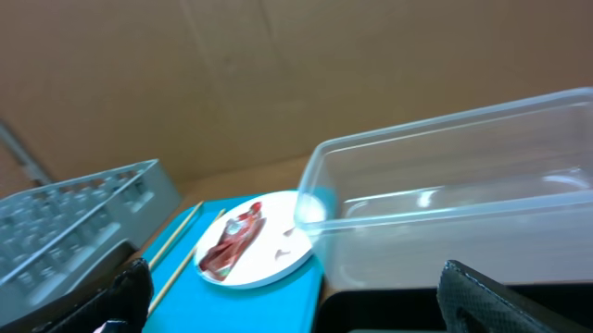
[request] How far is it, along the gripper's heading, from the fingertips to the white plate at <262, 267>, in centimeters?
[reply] 21.4
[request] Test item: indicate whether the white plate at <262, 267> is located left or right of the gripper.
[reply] left
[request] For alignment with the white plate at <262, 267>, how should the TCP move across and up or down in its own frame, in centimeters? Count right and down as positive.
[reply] [-4.0, 20.0]
